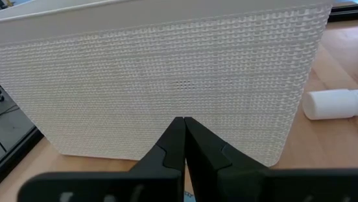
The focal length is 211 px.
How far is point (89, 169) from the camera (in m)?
0.30
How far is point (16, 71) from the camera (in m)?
0.23
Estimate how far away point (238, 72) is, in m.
0.17
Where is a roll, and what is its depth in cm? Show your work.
Position in the image: (335, 103)
Endpoints: (334, 89), (336, 118)
Size in pixels = sqrt((336 - 334)^2 + (118 - 89)^2) = 29 px
Physical size ≈ 3.9 cm
Depth = focal length * physical size / size in pixels = 211 * 3.9 / 29 = 28.4 cm
